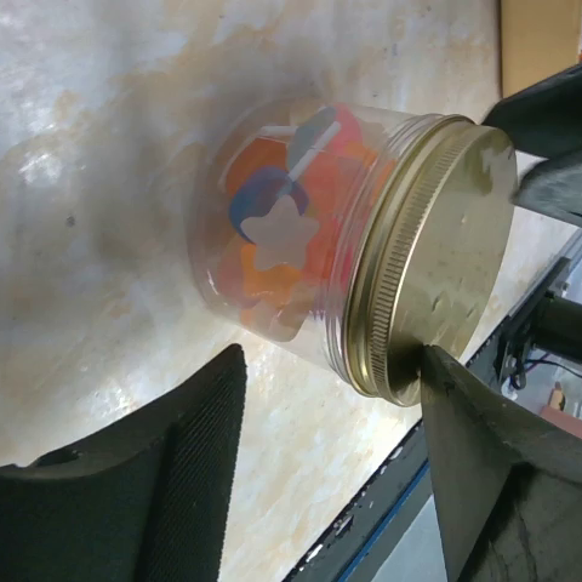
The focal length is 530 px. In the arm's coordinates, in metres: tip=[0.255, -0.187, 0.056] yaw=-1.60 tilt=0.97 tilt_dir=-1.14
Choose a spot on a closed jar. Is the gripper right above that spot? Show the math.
Closed jar: at (223, 182)
Going straight down, the gripper lands at: (332, 359)
Offset right in the image ≈ 0.004 m
Offset up in the image ≈ 0.043 m
Image right, in the arm's axes = (cos(yaw), sin(yaw)) = (cos(-1.60), sin(-1.60)) = (-0.029, -1.000)
Image up, in the arm's axes = (-sin(yaw), cos(yaw)) = (1.000, -0.029)
Move = offset right * image right + offset up * image up = 0.004 * (-0.029, -1.000) + 0.043 * (1.000, -0.029) = (0.043, -0.005) m
Goal = tip + move = (0.255, -0.187) + (0.043, -0.005) = (0.298, -0.192) m
Length of the move = sqrt(0.043^2 + (-0.005)^2) = 0.043 m
Lined up (within 0.02 m)? 0.043 >= 0.02, so no
